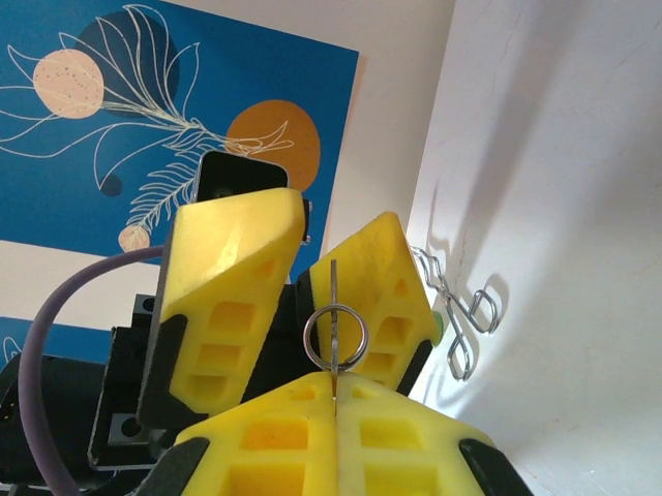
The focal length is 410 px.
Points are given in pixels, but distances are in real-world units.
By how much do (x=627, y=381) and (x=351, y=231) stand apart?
1.663 ft

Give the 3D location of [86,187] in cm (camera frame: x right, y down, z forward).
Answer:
(-39.2, -9.6, 65.3)

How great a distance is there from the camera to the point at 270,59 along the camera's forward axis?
665 mm

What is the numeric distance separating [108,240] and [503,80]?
629mm

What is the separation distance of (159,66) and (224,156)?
564 mm

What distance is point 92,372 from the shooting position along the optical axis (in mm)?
192

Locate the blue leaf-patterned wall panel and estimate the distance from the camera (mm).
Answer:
(133, 133), 652 mm

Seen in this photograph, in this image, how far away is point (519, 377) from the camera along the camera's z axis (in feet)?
1.146

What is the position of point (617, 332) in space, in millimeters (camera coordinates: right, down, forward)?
(191, 57, 264)

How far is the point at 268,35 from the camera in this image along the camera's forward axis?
65.9cm

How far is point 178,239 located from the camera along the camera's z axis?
100 millimetres

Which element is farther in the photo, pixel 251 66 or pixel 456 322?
pixel 251 66

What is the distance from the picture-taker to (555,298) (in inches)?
12.74

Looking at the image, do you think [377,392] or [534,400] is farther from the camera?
[534,400]

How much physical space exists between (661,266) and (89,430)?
321 millimetres

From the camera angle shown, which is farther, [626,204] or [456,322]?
[456,322]

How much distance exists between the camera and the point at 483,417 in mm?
388

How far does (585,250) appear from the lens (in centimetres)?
30.1
